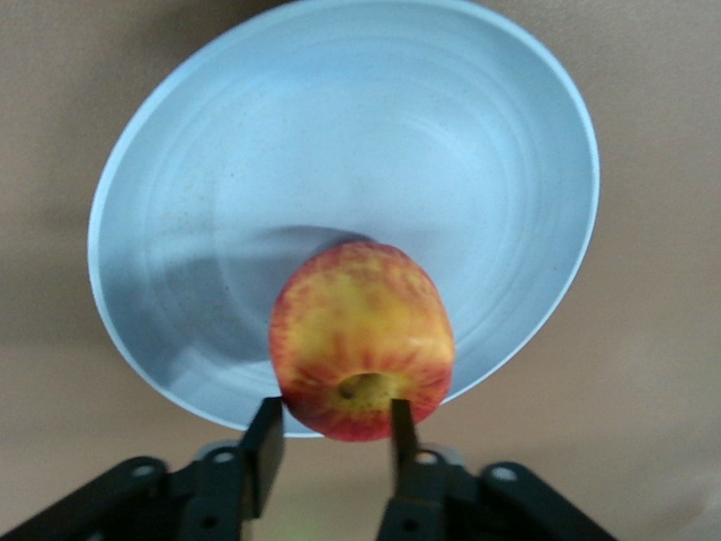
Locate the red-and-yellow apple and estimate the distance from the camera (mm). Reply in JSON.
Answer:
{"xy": [362, 343], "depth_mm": 144}

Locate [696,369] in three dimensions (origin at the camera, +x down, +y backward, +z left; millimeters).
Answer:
(76, -352, -271)

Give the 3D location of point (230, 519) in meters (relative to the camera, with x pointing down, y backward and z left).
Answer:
(0.049, -0.087, 0.027)

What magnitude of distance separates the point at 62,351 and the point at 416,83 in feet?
0.602

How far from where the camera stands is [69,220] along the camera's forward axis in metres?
0.157

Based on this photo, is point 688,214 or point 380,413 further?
point 688,214

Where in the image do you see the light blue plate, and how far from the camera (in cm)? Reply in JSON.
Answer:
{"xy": [338, 124], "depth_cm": 15.5}

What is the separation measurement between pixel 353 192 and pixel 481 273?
79 millimetres

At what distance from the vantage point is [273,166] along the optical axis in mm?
158

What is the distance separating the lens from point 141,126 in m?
0.123

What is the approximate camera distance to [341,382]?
15.2cm

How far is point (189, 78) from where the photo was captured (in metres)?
0.120

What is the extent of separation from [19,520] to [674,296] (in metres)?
0.419

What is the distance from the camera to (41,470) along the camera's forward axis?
0.227m

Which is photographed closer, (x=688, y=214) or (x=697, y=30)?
(x=697, y=30)

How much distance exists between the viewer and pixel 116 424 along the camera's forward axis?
0.727ft

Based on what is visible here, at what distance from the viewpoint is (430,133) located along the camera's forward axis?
165 millimetres

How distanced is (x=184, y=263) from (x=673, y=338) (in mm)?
332

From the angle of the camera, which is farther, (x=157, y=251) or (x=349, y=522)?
(x=349, y=522)
